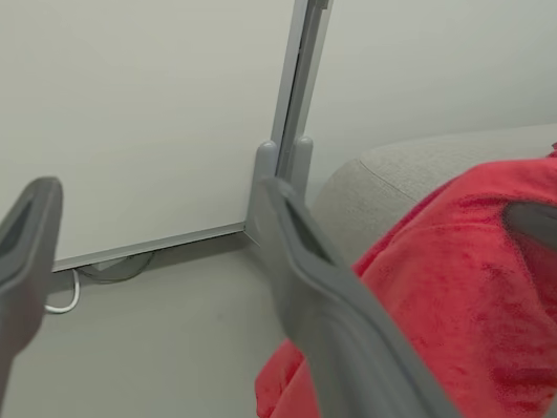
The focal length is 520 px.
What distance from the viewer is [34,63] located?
59.5cm

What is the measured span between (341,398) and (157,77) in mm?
696

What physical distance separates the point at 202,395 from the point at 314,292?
69.1 centimetres

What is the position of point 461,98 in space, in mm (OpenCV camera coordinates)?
(368, -230, 1123)

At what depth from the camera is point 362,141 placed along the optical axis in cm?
102.7

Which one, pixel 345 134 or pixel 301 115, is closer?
pixel 301 115

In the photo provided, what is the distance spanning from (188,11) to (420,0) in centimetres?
44.4

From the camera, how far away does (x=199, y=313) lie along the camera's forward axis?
845 mm

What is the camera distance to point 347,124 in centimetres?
98.6

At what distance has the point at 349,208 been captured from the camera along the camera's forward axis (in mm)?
635

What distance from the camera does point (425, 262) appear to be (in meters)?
0.187

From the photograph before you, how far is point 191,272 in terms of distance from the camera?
930 millimetres

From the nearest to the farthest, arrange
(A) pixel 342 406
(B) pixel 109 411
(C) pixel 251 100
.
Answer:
(A) pixel 342 406 < (B) pixel 109 411 < (C) pixel 251 100

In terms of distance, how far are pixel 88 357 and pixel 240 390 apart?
21.9 centimetres

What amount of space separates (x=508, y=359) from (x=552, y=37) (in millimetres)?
1192

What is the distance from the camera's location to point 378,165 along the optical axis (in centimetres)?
64.3

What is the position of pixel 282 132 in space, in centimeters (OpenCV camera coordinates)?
(0.7, -13.4, 91.3)

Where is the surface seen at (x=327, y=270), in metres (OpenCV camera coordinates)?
(0.007, 0.009, 0.081)

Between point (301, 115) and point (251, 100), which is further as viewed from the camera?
point (301, 115)

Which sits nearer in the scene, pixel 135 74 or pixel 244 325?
pixel 135 74

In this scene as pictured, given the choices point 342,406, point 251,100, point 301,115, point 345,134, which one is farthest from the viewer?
point 345,134

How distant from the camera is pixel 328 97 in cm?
92.5

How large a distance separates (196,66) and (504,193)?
62.1 cm
